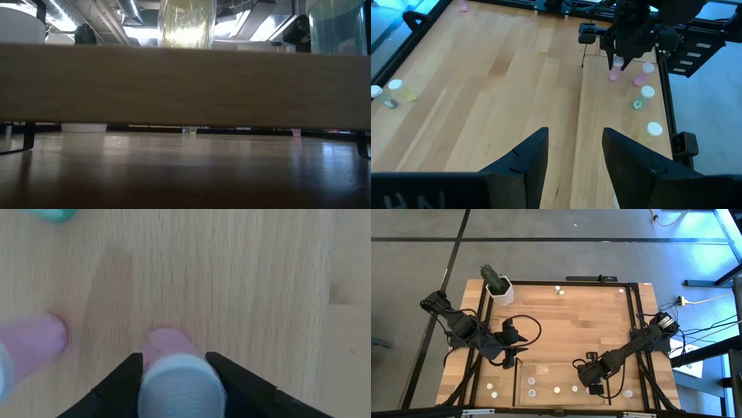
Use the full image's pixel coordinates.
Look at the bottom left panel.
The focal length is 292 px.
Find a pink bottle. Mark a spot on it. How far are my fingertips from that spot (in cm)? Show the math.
Where the fingertips would meet: pixel (177, 367), depth ≈ 10.9 cm
Pink bottle: pixel (175, 392), depth ≈ 7.9 cm
Ahead = object depth - fingertip depth = 7.9 - 10.9 = -3.0 cm
Right of the fingertips ≈ -0.4 cm
Down from the fingertips ≈ 0.2 cm
Distance = √(ahead² + right² + down²) = √((-3.0)² + (-0.4)² + 0.2²) = 3.0 cm
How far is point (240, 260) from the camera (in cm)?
13.6
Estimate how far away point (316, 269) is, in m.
0.134
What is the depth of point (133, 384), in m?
0.078
